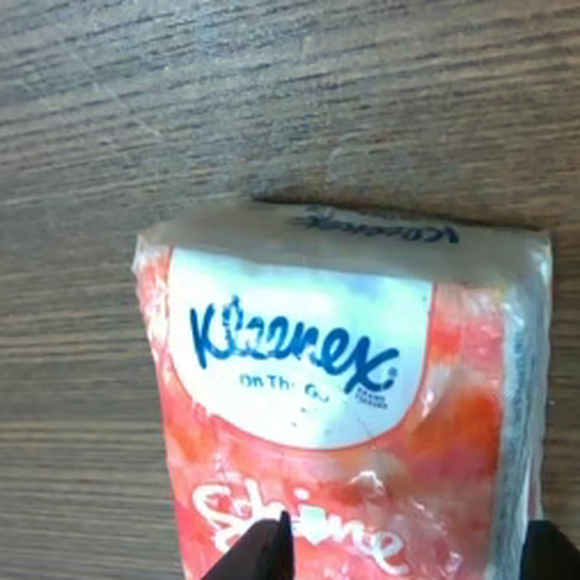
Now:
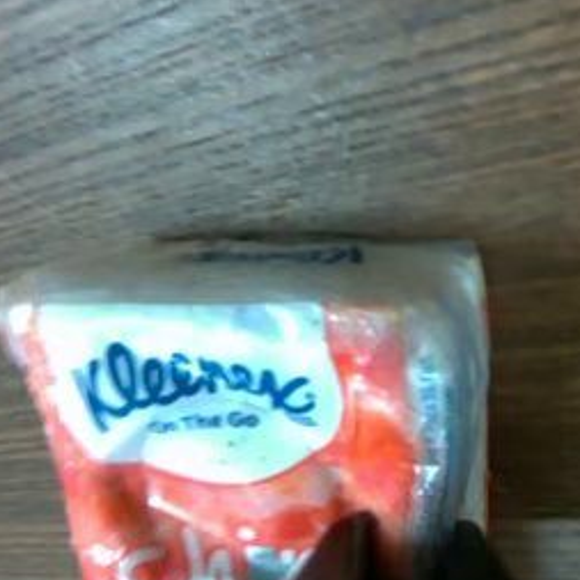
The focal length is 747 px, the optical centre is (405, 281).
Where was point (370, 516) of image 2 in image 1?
moved
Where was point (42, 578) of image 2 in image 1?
[98, 472]
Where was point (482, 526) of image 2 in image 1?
on the gripper
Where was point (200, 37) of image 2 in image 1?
out of view
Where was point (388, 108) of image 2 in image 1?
[497, 61]
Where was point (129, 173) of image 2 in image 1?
[239, 99]
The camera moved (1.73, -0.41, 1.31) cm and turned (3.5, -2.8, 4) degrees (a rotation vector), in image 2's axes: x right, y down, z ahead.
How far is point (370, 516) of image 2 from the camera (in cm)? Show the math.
Match in image 1: it moved, so can't triangulate
Depth: about 8.5 cm
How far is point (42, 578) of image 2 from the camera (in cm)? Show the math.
Match in image 1: (98, 472)
Lens distortion: small
Without the rotation = (98, 472) rotated by (-3.5, 2.8, -4) degrees = (150, 537)
Shift in x = 150 - 42 = 108 px
Pixels from centre = 150 - 405 = -255 px
Depth = (focal length * move right - pixels from centre * move ahead) / shift = (747 * 1.73 - (-255) * 1.31) / 108 = (1292.31 - (-334.05)) / 108 = 1626.36 / 108 = 15.1 cm
